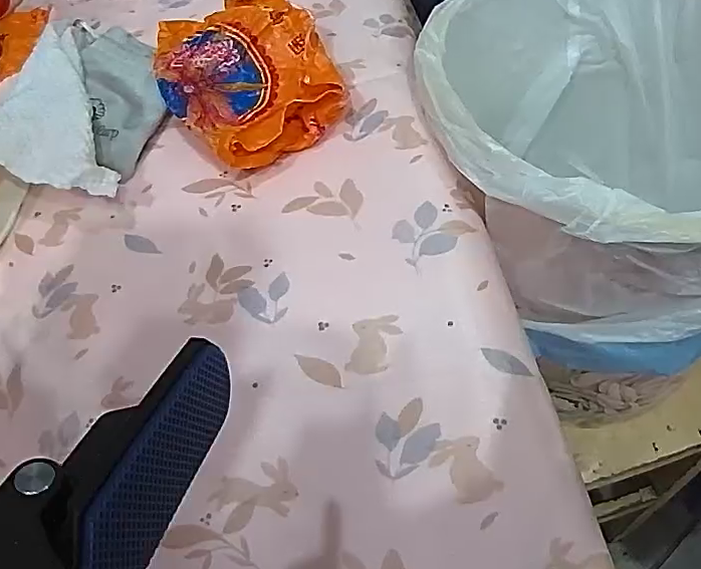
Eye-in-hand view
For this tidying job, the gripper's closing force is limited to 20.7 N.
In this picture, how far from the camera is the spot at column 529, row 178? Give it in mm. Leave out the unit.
231

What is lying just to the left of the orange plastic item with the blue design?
A grey and white cloth

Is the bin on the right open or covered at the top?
Open at the top

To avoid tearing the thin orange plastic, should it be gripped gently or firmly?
Gently

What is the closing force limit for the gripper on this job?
The gripper's closing force is limited to 20.7 N.

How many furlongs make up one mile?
There are eight furlongs in one mile.

